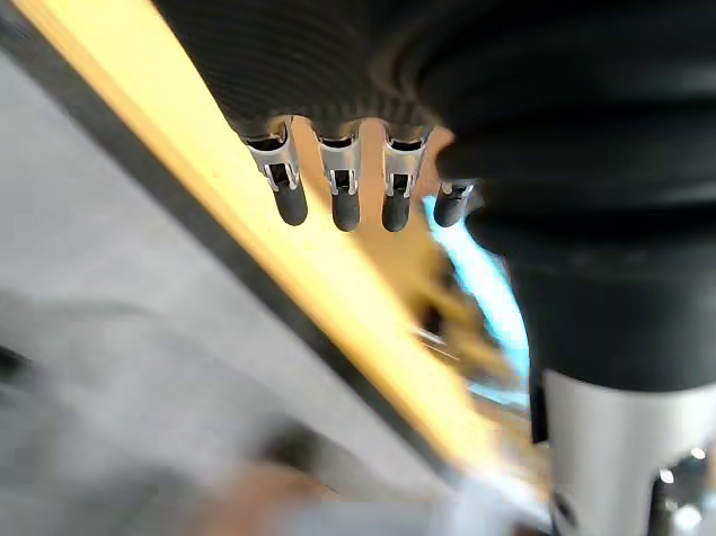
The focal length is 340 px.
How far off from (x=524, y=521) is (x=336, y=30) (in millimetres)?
343

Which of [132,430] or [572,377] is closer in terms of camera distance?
[572,377]

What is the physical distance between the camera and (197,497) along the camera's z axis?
517 millimetres

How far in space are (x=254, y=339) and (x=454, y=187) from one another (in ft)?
1.940

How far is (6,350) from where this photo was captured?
15.86 inches

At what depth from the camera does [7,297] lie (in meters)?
0.416

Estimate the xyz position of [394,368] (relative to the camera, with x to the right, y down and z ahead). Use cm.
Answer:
(6.9, 19.2, 63.0)

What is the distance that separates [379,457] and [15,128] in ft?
3.055

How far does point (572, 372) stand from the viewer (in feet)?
0.199

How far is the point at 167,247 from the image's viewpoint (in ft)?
1.883

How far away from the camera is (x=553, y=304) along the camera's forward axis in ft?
0.191

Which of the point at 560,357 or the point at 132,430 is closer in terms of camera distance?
the point at 560,357

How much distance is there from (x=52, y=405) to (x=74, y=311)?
11.9 cm

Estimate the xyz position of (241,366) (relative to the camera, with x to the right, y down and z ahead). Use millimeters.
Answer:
(-210, 181, 618)

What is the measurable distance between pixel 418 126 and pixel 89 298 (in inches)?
21.52

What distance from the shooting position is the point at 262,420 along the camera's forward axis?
0.625m

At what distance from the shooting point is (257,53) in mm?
71

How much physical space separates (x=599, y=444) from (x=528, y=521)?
0.920 feet

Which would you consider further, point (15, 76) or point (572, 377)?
point (15, 76)

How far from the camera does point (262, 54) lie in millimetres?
71

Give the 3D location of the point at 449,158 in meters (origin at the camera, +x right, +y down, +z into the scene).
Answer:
(0.018, -0.022, 0.068)

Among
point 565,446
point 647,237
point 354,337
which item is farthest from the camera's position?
point 354,337

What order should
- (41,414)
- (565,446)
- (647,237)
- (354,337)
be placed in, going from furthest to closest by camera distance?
(354,337) > (41,414) > (565,446) > (647,237)
